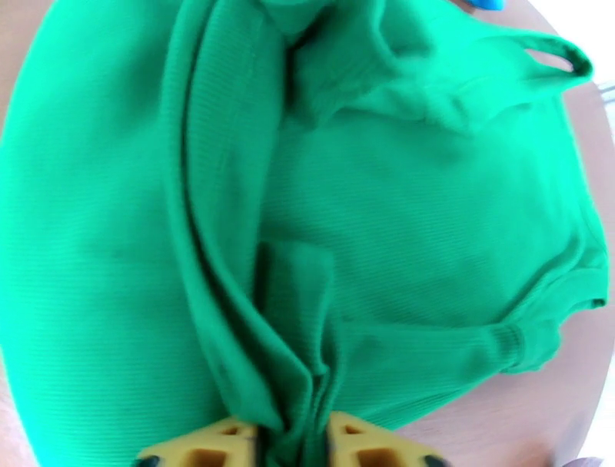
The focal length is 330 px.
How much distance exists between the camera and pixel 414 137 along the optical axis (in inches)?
4.94

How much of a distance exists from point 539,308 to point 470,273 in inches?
2.73

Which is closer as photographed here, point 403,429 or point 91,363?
point 91,363

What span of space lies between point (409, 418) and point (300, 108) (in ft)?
0.42

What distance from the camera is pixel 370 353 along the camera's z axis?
0.11 meters

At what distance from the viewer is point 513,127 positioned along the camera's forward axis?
0.15m

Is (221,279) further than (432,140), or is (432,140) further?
(432,140)

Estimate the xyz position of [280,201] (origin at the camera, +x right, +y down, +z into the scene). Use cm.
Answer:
(-0.6, -1.8, 10.7)

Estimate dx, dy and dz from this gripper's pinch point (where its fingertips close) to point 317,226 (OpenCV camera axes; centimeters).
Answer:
(0.4, -5.9, 2.1)

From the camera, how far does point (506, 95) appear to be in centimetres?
14.5

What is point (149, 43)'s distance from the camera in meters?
0.09

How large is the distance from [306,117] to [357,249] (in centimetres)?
5.1

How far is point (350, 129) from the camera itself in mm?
117

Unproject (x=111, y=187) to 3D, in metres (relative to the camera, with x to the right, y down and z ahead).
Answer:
(-0.059, -0.021, 0.087)

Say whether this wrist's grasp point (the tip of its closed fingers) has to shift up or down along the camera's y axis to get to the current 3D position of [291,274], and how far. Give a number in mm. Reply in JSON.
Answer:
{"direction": "up", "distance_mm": 43}

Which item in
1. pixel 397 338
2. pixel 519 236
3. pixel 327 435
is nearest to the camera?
pixel 327 435

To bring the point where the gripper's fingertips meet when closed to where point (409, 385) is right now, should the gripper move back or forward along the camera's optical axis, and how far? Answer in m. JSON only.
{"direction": "forward", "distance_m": 0.020}

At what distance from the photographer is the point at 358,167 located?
0.12m

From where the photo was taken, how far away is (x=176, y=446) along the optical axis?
0.211 ft

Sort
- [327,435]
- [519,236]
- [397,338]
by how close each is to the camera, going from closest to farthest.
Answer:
[327,435] → [397,338] → [519,236]

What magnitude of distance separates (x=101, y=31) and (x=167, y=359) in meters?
0.13

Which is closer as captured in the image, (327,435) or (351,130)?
(327,435)

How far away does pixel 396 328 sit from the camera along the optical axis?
11.6cm

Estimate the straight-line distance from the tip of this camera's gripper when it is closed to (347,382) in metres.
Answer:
0.02

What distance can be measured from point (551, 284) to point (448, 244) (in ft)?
0.33

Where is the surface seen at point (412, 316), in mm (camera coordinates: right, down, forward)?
(45, 24, 122)

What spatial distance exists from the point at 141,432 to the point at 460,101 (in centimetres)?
19.4
